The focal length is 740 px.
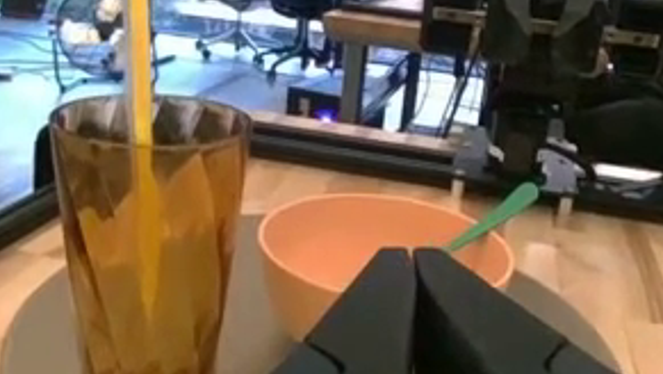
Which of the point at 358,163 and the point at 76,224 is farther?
the point at 358,163

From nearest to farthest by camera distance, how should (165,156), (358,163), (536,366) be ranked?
(536,366), (165,156), (358,163)

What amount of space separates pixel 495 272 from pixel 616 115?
1.903m

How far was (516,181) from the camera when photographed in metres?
0.743

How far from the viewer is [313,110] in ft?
9.170

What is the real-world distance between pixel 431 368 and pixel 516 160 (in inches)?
26.63

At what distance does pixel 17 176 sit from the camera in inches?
118.23

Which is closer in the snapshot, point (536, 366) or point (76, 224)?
point (536, 366)

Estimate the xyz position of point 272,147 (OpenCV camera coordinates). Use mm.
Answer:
(-65, -45, 819)

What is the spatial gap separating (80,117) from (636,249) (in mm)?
519

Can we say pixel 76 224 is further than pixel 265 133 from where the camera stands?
No

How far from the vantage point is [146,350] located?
1.132ft

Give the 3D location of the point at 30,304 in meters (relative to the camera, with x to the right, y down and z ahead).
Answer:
(-0.191, 0.074, 0.475)

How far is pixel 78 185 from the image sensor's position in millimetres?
316

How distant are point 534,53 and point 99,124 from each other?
361 millimetres

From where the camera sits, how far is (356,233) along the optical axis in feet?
1.637

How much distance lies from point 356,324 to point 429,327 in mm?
14

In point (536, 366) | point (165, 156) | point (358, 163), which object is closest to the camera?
point (536, 366)

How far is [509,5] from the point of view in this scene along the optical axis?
1.812 feet

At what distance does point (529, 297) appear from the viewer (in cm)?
55.3

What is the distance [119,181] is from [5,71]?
4.524m

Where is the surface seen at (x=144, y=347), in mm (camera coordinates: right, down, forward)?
(-86, 74, 345)

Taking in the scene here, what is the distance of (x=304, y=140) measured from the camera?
33.25 inches
